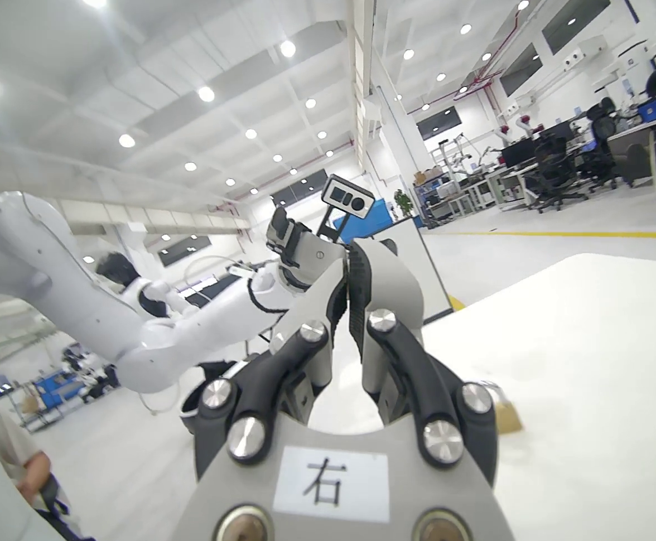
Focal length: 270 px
Operator: How far off is point (x=308, y=177) from whoever took this picture?
Robot: 672.7 centimeters
Operator: In this image, is point (x=333, y=410) over 25 centimeters away from the camera?
Robot: Yes
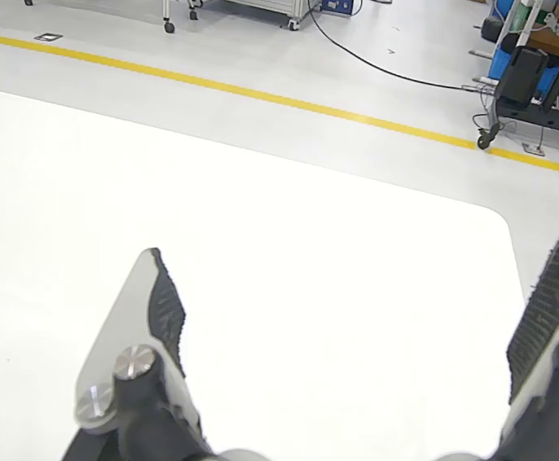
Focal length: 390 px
Operator: How far off is point (x=517, y=41) from whoever took this picture?
Robot: 240.5 centimeters
Operator: In this image, is point (x=28, y=125) over 20 centimeters away from the camera?
Robot: Yes
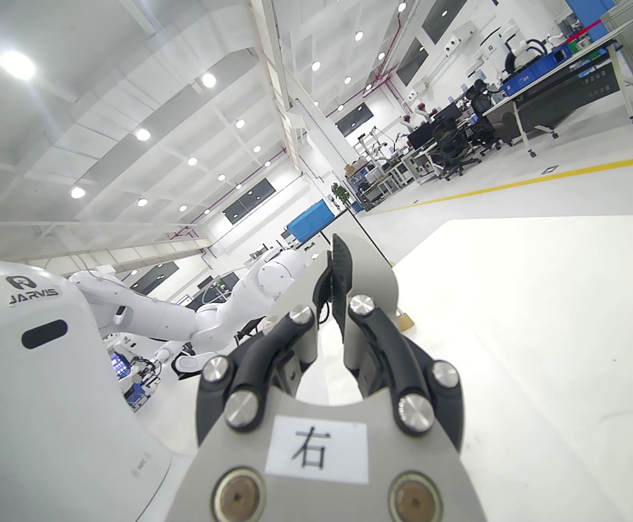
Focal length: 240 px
Operator: How far off is point (x=450, y=208) from whoever took this picture?
Robot: 309.4 centimeters
Operator: In this image, is point (x=226, y=261) over 1000 centimeters away from the camera?
Robot: No
